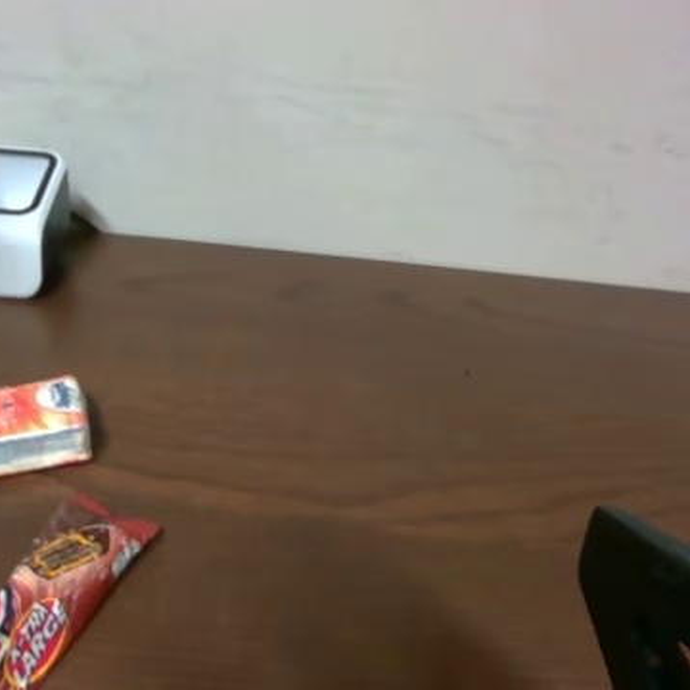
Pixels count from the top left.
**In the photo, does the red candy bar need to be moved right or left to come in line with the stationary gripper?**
right

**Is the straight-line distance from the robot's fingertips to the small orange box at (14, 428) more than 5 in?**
yes

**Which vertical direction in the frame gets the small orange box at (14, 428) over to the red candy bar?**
down

